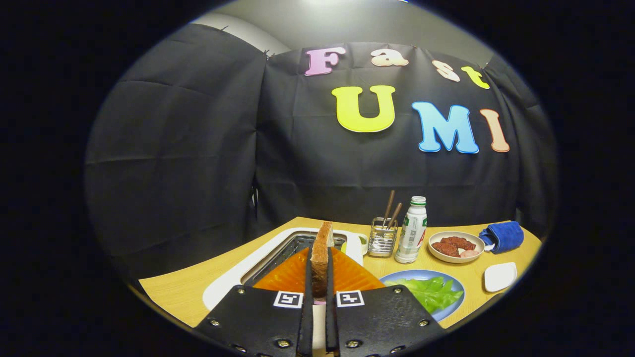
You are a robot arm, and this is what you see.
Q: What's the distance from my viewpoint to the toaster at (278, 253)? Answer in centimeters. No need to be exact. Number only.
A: 19
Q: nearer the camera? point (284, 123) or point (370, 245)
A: point (370, 245)
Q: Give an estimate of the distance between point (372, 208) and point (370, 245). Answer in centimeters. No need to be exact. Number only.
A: 30
